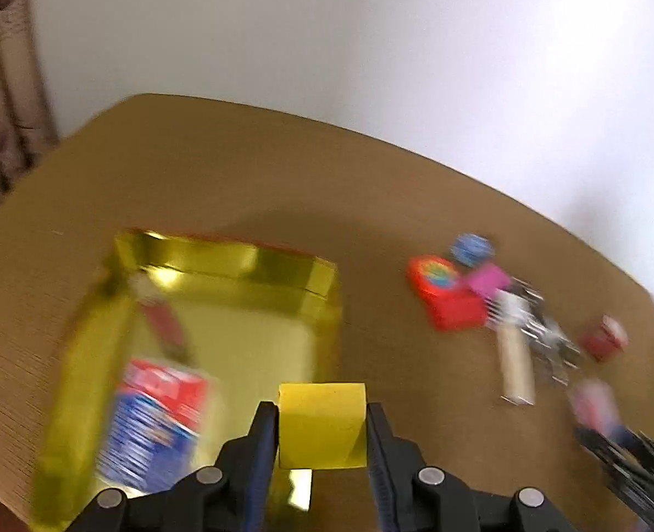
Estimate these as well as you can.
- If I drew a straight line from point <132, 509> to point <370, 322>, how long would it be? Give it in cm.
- The distance is about 23.2 centimetres.
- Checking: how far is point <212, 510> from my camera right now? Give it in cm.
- 6.1 centimetres, roughly.
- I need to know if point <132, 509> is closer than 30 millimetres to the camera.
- No
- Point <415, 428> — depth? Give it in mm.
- 221 millimetres or so.
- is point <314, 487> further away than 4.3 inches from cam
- Yes
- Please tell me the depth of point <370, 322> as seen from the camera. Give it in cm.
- The camera is 27.1 centimetres from point <370, 322>.
